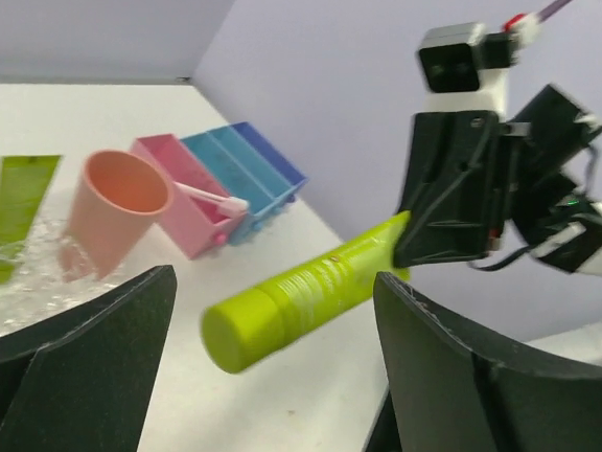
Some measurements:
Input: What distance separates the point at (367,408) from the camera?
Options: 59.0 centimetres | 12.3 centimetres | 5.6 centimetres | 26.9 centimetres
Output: 59.0 centimetres
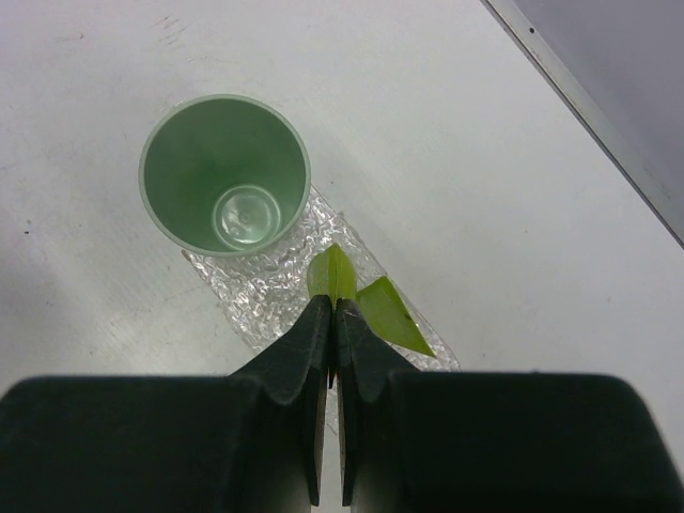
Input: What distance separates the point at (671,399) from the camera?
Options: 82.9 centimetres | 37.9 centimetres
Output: 37.9 centimetres
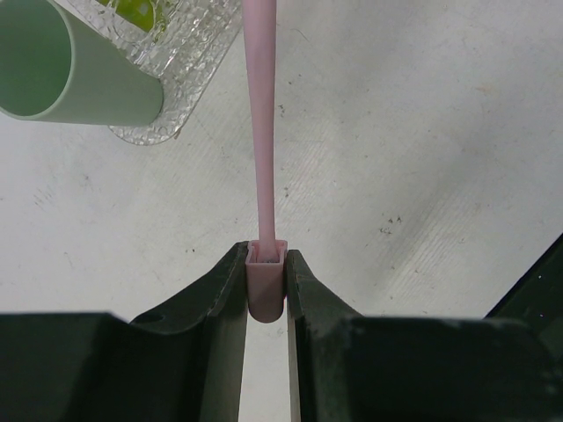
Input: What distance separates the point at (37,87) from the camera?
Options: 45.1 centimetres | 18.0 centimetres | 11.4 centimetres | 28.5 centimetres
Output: 28.5 centimetres
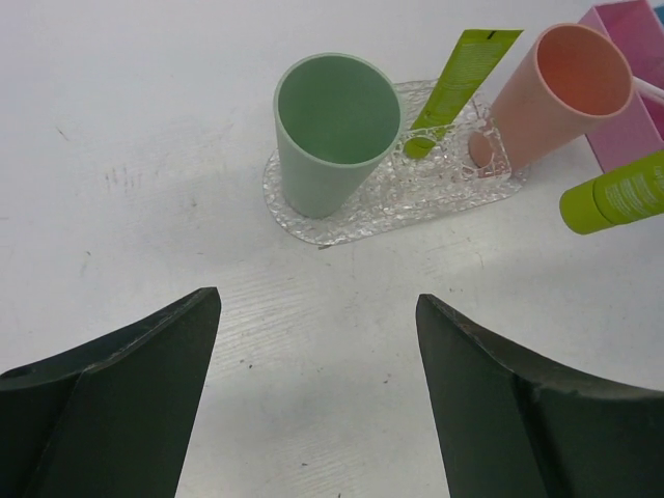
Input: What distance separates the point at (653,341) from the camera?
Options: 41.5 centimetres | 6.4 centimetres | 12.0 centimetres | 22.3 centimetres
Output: 41.5 centimetres
